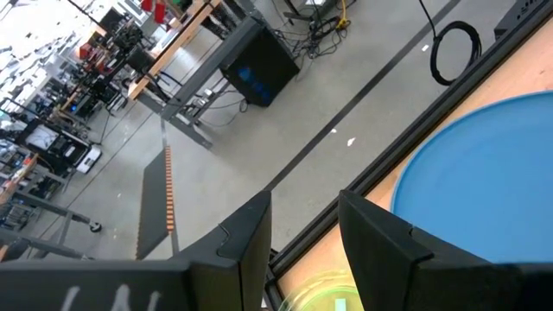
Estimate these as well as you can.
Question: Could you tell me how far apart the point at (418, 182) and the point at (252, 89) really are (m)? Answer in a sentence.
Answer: It's about 2.11 m.

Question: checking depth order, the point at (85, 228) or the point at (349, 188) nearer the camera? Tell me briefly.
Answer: The point at (349, 188), I think.

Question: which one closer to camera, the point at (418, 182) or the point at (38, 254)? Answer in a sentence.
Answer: The nearer one is the point at (418, 182).

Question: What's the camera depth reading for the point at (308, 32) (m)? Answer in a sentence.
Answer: I'd estimate 2.57 m.

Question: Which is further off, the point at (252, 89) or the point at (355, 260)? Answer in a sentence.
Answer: The farther one is the point at (252, 89).

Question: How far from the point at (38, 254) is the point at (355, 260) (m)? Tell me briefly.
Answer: 3.71 m or so.

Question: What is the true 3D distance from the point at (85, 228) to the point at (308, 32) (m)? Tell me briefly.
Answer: Somewhere around 3.62 m.

